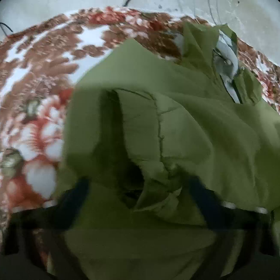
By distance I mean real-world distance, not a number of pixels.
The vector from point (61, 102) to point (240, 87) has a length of 15.5 inches.
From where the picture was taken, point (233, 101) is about 9.1 inches away.
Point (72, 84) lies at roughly 7.8 inches from the camera.
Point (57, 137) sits 6.1 inches from the camera.
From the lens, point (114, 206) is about 4.8 inches away.
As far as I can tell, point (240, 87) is 9.7 inches from the camera.
